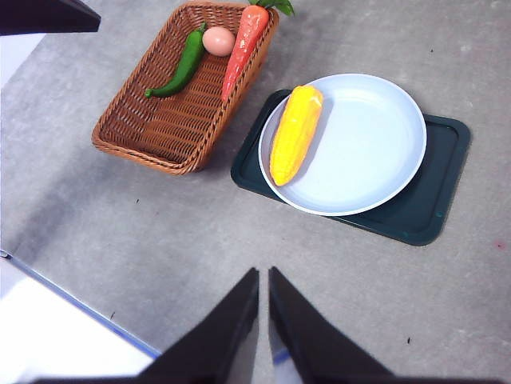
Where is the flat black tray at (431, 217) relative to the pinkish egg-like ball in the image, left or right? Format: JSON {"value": "right"}
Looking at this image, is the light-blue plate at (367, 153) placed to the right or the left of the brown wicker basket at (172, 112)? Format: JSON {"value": "right"}
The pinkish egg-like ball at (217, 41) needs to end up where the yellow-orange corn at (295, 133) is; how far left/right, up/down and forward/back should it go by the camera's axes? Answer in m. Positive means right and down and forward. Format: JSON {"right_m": 0.109, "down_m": 0.159, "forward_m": -0.117}
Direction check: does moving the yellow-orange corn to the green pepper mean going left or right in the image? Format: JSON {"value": "left"}
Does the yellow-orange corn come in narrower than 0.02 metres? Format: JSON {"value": false}
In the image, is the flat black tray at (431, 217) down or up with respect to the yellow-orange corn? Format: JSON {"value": "down"}
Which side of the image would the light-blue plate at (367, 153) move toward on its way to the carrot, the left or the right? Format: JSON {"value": "left"}
